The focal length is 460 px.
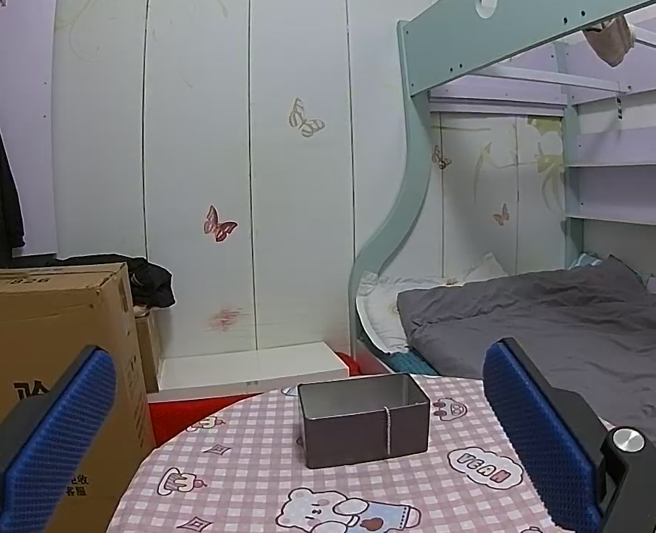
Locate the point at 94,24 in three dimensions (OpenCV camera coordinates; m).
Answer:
(-0.863, -0.878, 1.395)

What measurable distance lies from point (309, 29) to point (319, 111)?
0.332 m

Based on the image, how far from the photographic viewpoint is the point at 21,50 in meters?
1.267

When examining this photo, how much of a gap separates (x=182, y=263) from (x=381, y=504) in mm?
1374

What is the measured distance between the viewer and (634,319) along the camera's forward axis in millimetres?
1291

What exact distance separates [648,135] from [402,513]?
6.035ft

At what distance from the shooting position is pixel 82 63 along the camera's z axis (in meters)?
1.410

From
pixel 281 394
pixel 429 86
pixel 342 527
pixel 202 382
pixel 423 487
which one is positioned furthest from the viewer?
pixel 429 86

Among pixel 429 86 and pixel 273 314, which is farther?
pixel 273 314

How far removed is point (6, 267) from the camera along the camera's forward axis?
4.138ft

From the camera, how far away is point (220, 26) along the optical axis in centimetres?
153.3

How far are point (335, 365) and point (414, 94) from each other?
105.6 cm

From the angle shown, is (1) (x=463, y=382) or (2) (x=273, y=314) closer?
(1) (x=463, y=382)

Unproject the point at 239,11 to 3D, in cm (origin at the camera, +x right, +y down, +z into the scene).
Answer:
(-32.7, -95.2, 154.3)

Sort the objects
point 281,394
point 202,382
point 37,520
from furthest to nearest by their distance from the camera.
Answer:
1. point 202,382
2. point 281,394
3. point 37,520

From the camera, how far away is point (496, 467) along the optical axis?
454 millimetres

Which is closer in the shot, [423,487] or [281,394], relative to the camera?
[423,487]

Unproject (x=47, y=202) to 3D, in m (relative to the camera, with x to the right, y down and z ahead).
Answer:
(-0.976, -0.200, 1.405)

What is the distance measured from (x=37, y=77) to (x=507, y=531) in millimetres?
1774

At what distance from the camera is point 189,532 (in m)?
0.369

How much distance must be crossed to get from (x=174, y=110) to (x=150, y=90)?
118mm

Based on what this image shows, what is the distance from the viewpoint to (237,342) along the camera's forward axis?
1.740 metres

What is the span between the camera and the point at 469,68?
1298mm
